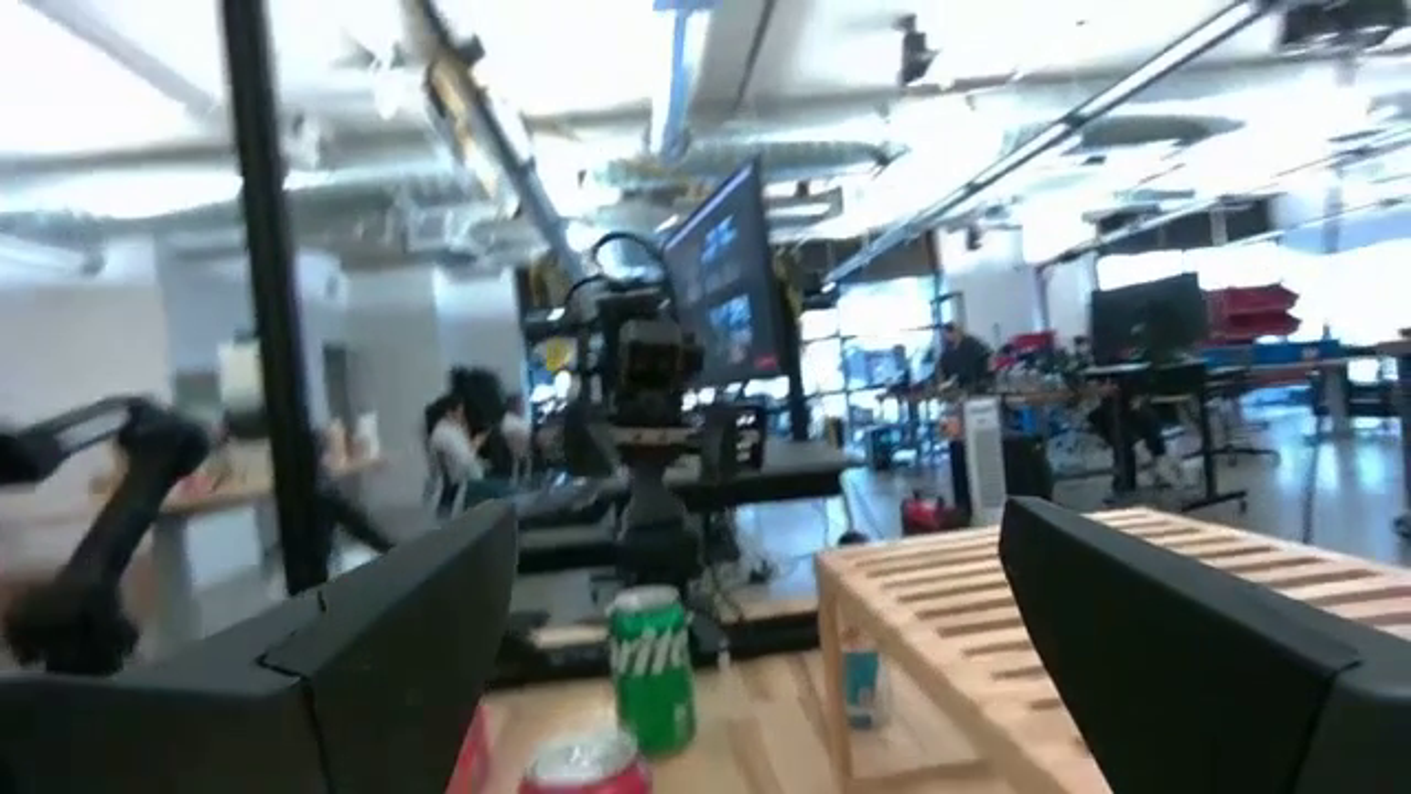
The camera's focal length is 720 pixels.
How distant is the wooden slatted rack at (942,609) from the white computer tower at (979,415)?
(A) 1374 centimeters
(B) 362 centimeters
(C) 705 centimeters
B
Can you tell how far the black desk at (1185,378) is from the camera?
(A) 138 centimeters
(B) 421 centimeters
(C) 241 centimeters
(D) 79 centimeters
B
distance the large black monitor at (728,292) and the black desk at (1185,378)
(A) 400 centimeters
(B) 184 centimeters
A
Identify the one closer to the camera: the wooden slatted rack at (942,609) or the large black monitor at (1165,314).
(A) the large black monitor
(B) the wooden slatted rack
B
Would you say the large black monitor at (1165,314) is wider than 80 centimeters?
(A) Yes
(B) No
B
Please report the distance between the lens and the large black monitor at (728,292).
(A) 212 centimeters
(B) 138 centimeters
B
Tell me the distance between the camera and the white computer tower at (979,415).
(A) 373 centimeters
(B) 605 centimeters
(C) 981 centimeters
A
